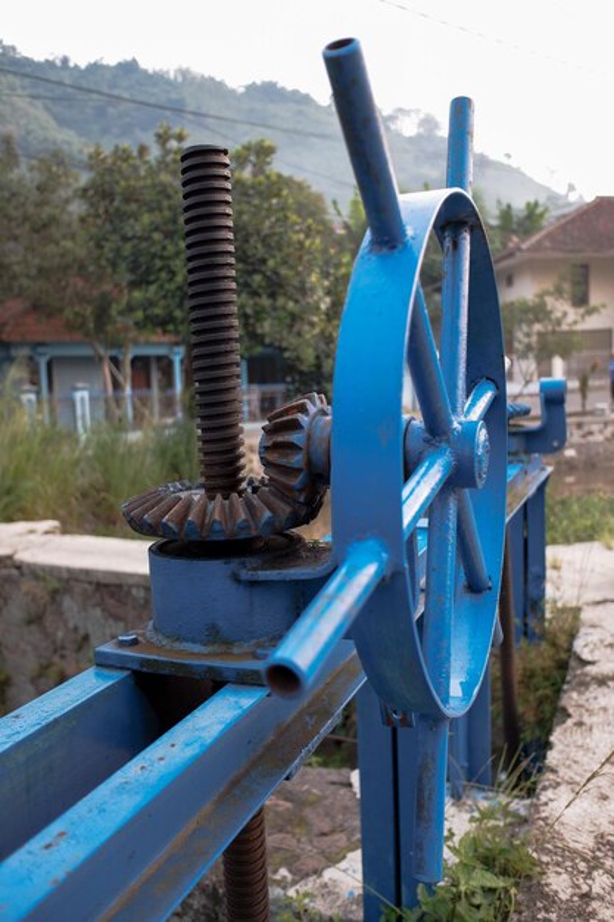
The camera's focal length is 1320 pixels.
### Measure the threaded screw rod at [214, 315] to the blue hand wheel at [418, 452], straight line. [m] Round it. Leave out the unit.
0.3

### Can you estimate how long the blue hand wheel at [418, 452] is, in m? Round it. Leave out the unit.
0.8

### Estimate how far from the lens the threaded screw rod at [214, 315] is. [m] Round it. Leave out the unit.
1.4

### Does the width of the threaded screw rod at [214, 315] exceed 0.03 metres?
Yes

